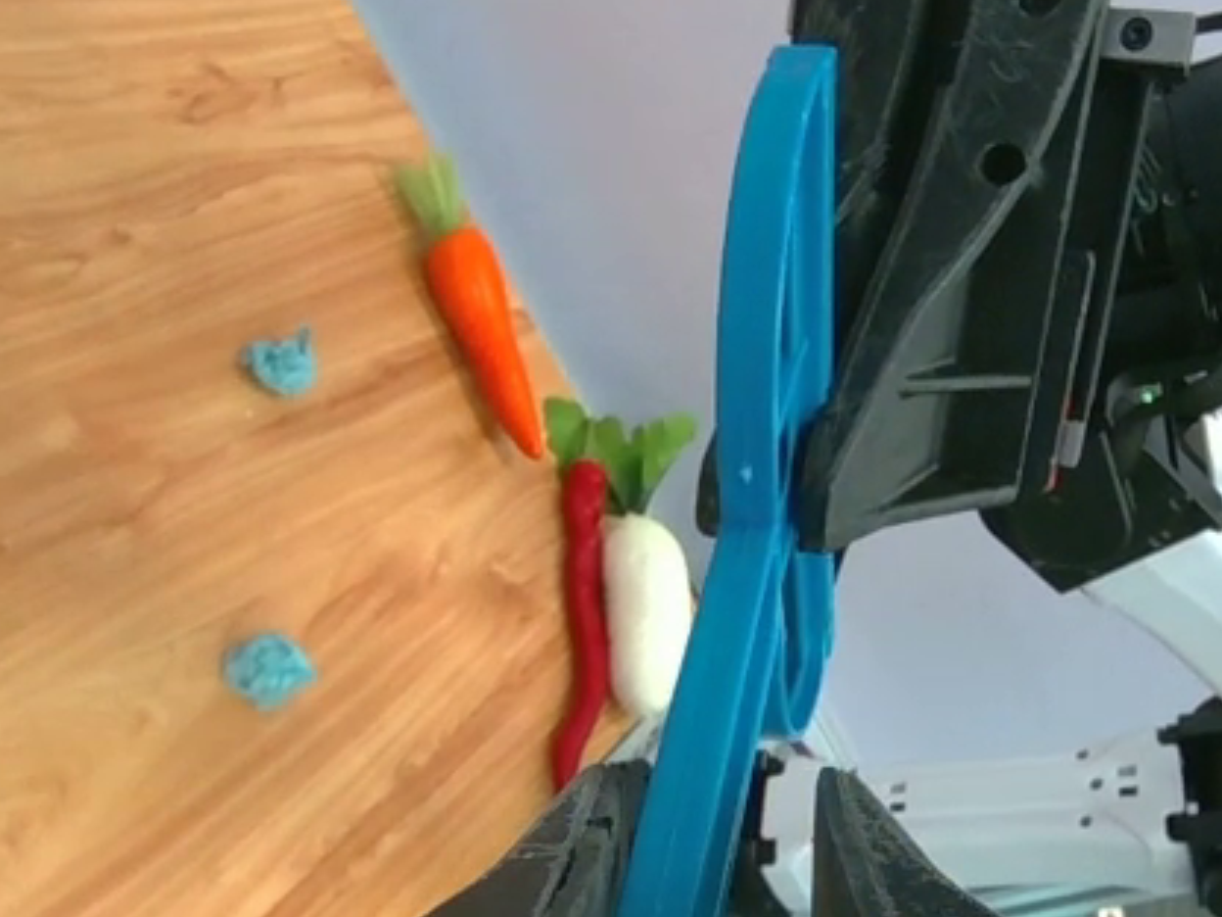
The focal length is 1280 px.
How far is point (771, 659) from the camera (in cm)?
15.9
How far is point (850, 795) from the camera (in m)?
0.134
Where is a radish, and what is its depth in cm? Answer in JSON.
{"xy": [647, 601], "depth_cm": 78.9}
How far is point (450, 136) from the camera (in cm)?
88.1
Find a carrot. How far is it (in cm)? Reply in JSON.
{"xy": [468, 283], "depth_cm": 76.0}
